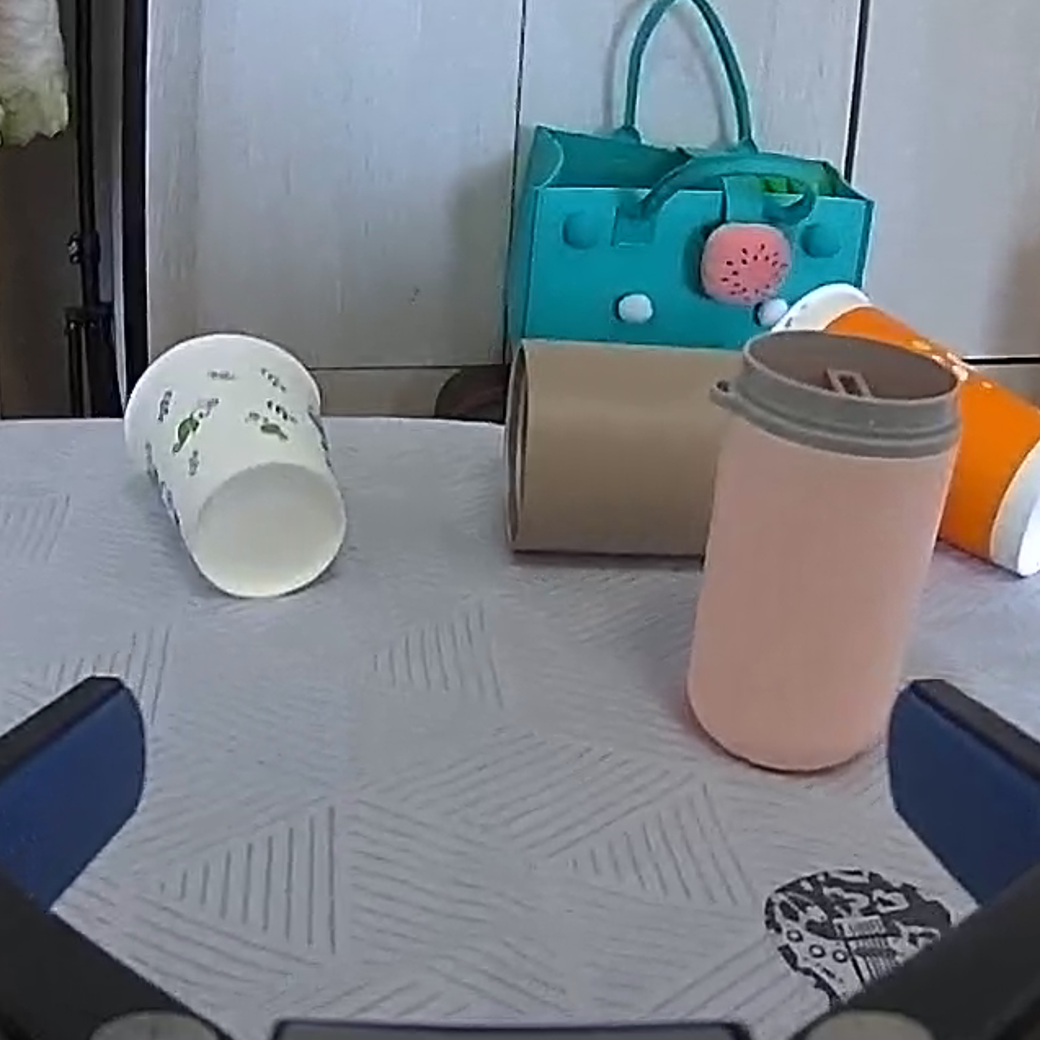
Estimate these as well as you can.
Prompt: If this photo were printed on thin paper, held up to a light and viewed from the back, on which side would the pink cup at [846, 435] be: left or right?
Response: left

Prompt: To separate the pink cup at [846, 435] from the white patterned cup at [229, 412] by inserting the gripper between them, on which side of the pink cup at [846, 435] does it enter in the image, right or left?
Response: left

